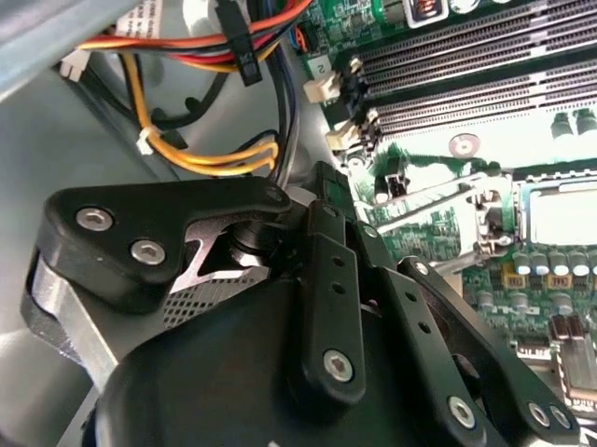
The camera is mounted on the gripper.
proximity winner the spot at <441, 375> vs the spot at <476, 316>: The spot at <441, 375>.
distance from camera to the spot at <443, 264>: 0.179 m.
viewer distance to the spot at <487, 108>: 0.122 m.
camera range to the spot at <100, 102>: 0.178 m.
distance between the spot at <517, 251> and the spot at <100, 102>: 0.214 m.
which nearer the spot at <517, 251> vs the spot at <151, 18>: The spot at <151, 18>.
